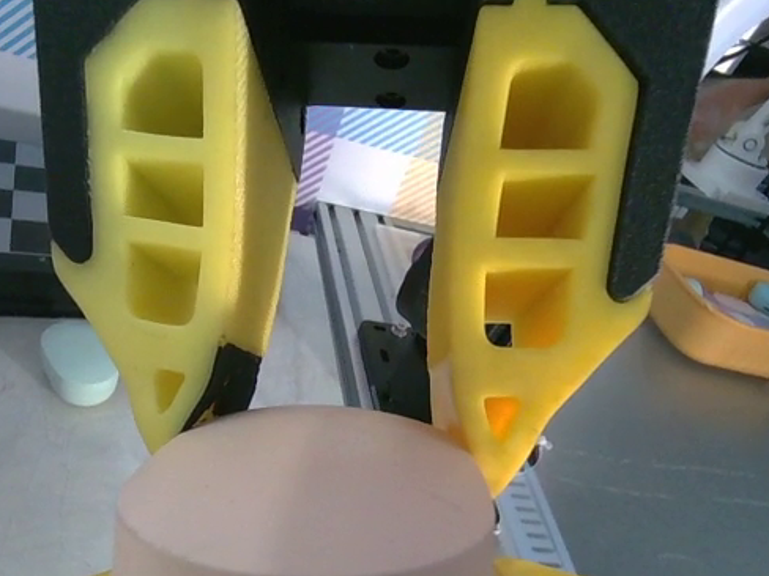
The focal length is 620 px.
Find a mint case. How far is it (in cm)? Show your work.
Location: (78, 364)
Edge pixels: (53, 322), (99, 405)
Size in the image = √((99 - 53)² + (405 - 322)²) = 95 px
True size ≈ 6.2 cm
Distance = focal length · true size / size in the image = 620 · 6.2 / 95 = 40.5 cm
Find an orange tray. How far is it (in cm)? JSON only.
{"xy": [761, 334], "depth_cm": 64.7}
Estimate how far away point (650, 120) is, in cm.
7.1
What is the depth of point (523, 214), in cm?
8.2
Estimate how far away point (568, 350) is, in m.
0.079
